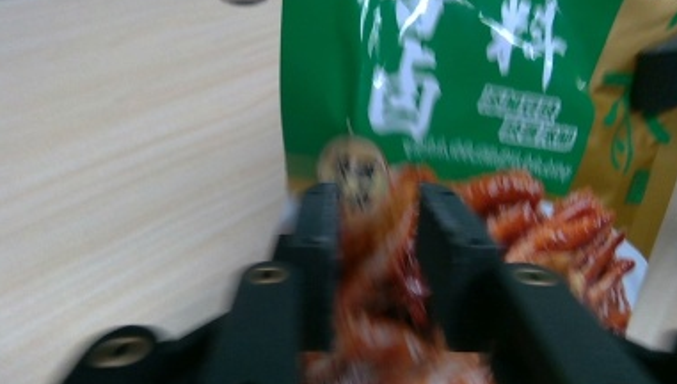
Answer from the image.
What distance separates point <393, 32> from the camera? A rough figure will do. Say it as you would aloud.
one hundred twenty-two millimetres
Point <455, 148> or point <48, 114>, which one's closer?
point <455, 148>
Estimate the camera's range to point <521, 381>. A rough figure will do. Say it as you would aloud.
sixty-one millimetres
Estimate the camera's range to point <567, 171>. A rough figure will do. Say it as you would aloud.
one hundred forty-nine millimetres
